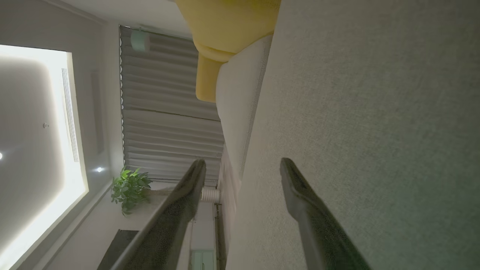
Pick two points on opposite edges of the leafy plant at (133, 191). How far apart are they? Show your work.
True span ≈ 62.4 cm
Edge pixels: (120, 176), (142, 202)
Apparent span = sqrt((142 - 120)^2 + (202 - 176)^2) = 34 px
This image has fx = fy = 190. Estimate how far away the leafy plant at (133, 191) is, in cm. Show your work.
Distance = focal length * true span / apparent span = 190 * 62.4 / 34 = 348.7 cm
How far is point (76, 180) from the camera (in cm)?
313.8
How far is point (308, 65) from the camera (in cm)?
21.5
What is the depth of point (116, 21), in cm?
291.6
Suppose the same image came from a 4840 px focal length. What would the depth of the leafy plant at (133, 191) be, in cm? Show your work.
Distance = focal length * true span / apparent span = 4840 * 62.4 / 34 = 8882.8 cm
